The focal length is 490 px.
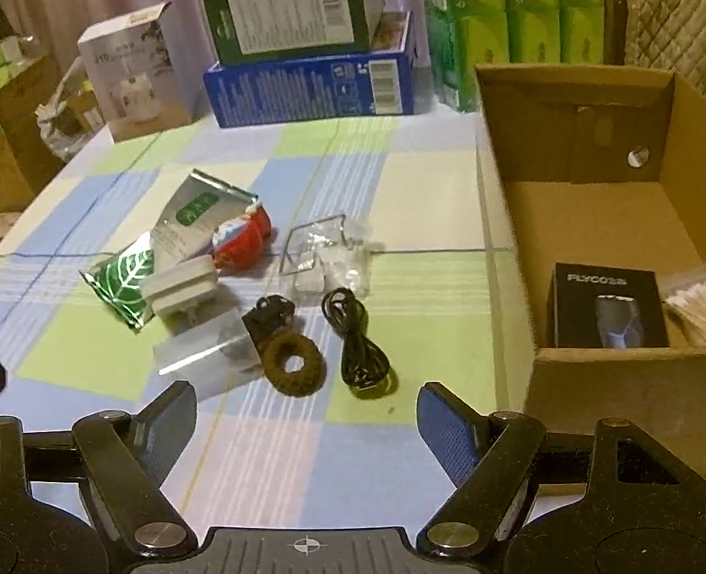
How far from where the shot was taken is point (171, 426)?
0.346 feet

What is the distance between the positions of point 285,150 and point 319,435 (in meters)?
0.398

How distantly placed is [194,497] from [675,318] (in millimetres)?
372

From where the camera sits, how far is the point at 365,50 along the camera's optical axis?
58.1 centimetres

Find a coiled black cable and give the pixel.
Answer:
[358, 345]

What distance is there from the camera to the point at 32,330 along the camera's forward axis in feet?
1.397

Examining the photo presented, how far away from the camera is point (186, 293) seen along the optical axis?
1.232 ft

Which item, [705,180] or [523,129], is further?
[523,129]

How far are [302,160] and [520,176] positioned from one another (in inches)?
10.02

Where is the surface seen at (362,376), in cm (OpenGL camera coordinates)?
(0.7, -6.0, -33.3)

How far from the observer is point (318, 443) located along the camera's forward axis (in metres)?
0.315

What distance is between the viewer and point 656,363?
175mm

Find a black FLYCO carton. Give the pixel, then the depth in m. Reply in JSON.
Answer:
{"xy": [608, 308], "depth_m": 0.300}

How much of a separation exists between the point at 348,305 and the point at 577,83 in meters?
0.297

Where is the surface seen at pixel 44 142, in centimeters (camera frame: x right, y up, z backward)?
(-88.7, 42.0, -120.7)

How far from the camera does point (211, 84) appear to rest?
0.633 metres

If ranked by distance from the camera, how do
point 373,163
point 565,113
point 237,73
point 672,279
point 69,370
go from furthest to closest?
point 237,73 → point 373,163 → point 565,113 → point 69,370 → point 672,279

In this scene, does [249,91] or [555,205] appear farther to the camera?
[249,91]

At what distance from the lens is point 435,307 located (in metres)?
0.392
